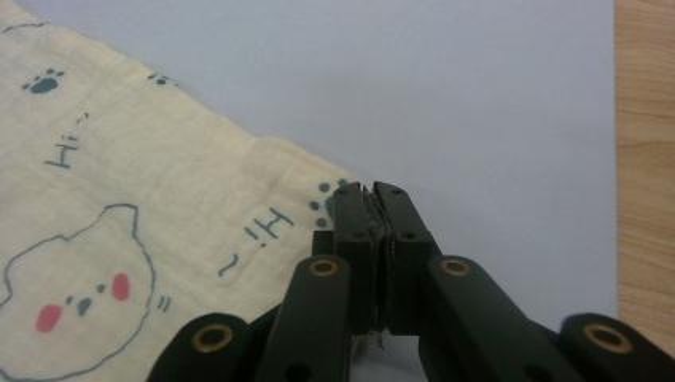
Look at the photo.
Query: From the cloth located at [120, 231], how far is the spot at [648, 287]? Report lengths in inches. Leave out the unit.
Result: 7.2
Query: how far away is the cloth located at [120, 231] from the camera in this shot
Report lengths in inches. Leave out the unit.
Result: 4.7
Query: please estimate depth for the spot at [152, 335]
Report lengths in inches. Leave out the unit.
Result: 4.1
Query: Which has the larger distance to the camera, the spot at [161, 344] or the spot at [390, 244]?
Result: spot at [161, 344]
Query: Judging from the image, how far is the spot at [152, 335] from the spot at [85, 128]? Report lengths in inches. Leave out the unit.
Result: 3.7
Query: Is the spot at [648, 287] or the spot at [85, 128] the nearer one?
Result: spot at [648, 287]
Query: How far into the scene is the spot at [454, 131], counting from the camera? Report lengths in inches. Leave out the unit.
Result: 5.2
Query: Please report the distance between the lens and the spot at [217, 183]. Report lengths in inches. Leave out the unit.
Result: 4.9
